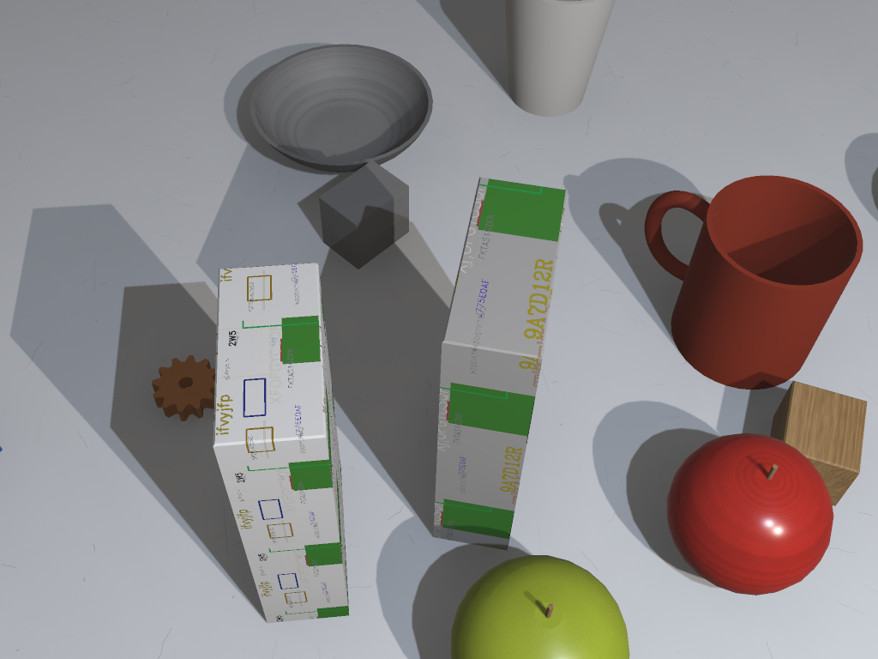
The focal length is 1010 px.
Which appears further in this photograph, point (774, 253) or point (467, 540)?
point (774, 253)

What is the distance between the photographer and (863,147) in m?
0.719

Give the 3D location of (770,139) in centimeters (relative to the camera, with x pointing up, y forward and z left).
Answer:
(13.6, 72.2, -23.8)

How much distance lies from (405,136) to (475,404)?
322 millimetres

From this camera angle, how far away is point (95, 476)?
54.8 centimetres

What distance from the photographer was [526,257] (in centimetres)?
41.7

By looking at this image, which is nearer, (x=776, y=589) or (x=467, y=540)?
(x=776, y=589)

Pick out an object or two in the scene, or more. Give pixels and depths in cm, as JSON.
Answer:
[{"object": "box", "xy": [494, 358], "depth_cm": 39.3}]

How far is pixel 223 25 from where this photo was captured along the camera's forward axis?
0.786 meters

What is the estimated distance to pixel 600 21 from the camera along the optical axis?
66.7cm

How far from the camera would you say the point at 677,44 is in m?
0.785

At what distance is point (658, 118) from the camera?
0.732 metres

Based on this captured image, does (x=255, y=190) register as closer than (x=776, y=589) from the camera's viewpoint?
No

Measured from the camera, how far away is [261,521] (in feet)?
1.351

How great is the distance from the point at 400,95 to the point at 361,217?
148 millimetres

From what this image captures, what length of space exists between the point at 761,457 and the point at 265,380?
246 mm

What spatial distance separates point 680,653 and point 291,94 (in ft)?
1.488

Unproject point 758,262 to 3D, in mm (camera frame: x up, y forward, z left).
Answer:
(41, 619, -196)
